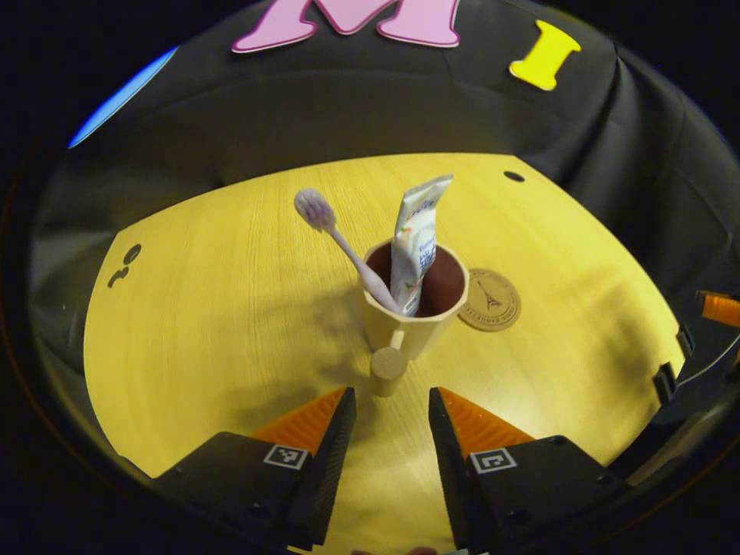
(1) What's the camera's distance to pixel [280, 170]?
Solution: Pixel [280, 170] lies at roughly 43.1 centimetres from the camera.
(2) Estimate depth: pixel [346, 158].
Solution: The z-distance from the camera to pixel [346, 158] is 45.5 centimetres.
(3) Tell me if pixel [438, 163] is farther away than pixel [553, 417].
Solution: Yes.
